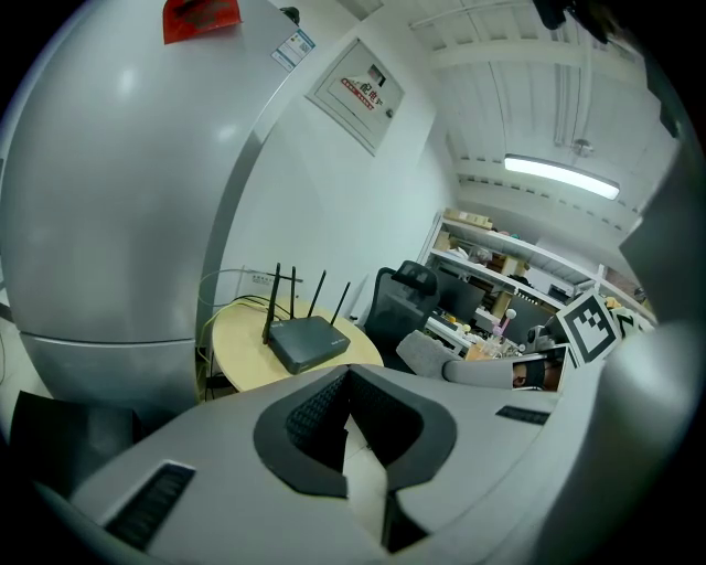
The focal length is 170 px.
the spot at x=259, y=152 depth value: 50.4 centimetres
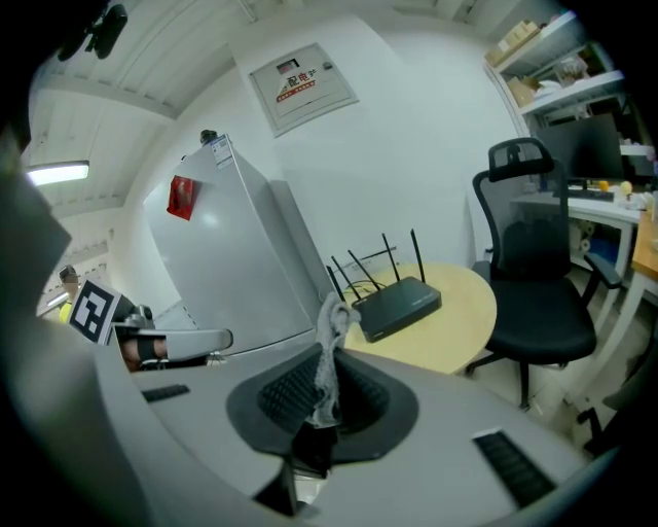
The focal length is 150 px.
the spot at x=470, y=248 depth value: 75.4 centimetres
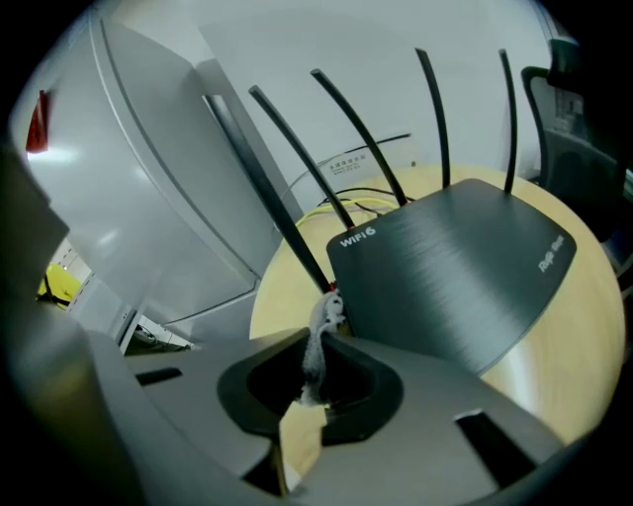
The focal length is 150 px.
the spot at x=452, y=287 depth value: 8.4 centimetres
